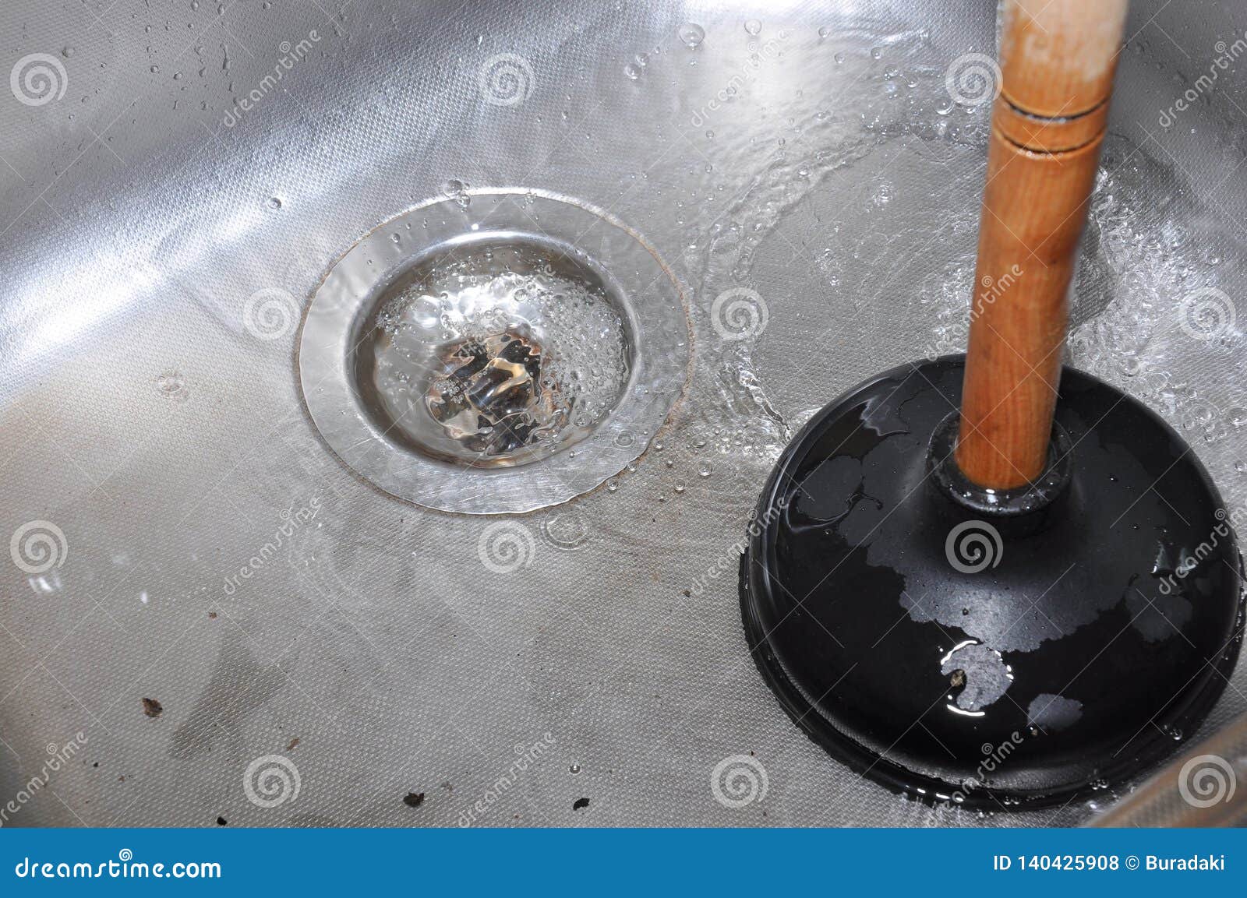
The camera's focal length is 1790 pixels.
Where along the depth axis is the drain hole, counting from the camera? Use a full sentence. From the lens, the drain hole is about 52.1 cm away.
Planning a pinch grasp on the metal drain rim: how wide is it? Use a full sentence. The metal drain rim has a width of 11.2 cm.
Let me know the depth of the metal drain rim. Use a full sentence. Seen from the camera, the metal drain rim lies at a depth of 53.4 cm.
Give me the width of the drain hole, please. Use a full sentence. For the drain hole, the width is 7.9 cm.
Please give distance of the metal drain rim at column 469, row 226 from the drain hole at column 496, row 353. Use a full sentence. The Euclidean distance from the metal drain rim at column 469, row 226 to the drain hole at column 496, row 353 measures 4.1 cm.
